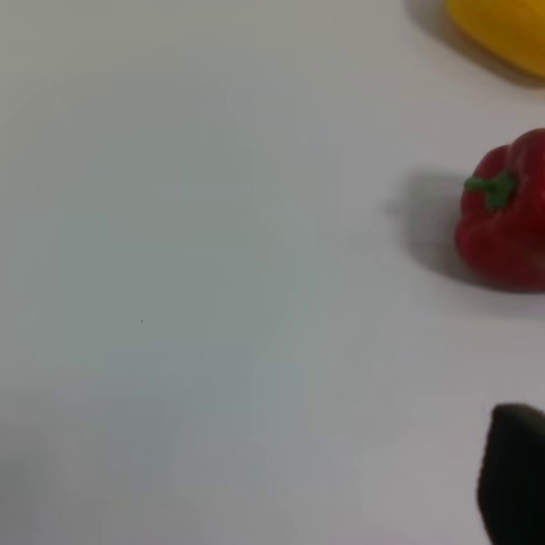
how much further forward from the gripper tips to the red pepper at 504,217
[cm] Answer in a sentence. The axial distance from the jaws to the red pepper at 504,217 is 23 cm.
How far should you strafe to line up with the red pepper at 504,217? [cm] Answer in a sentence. Measured sideways from the fingers, the position of the red pepper at 504,217 is 16 cm to the right.
